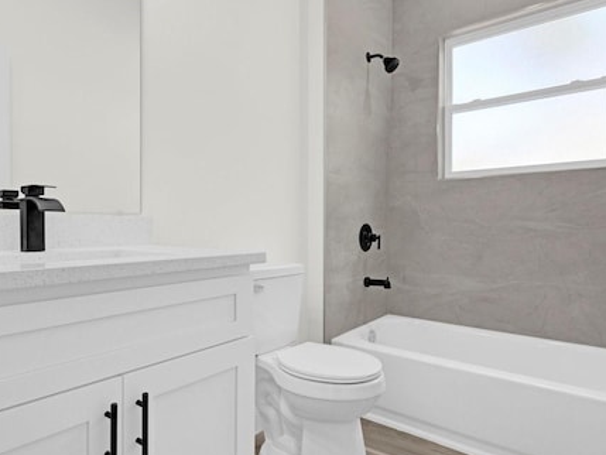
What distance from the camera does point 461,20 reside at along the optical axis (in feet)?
8.88

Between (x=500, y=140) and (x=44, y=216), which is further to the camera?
(x=500, y=140)

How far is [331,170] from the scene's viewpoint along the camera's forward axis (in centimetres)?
236

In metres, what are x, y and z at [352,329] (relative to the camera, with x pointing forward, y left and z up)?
(2.54, -0.28, -0.60)

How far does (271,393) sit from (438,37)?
2344mm

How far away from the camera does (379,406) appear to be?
7.10ft

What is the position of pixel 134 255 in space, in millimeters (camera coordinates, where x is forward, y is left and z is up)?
(1240, 490, -80)

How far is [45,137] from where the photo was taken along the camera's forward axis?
4.24 feet

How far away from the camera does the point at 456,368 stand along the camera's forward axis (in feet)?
6.33

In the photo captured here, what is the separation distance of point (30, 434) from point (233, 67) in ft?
5.37

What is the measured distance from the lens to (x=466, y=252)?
2.67 m

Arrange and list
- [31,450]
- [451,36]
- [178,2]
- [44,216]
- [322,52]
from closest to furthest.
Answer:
[31,450] < [44,216] < [178,2] < [322,52] < [451,36]

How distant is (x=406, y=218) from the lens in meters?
2.89

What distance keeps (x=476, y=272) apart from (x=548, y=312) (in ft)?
1.38

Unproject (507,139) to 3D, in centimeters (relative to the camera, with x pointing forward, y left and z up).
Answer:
(261, -120, 52)

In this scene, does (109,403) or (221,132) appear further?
(221,132)

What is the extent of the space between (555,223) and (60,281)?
2436mm

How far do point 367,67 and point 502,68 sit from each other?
2.59 ft

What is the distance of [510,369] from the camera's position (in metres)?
2.39

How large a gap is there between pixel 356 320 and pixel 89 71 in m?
1.91

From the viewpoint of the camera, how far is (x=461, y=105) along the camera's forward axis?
2759 millimetres

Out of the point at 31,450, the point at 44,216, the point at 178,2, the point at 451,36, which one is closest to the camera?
the point at 31,450

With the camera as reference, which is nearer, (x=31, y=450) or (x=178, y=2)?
(x=31, y=450)
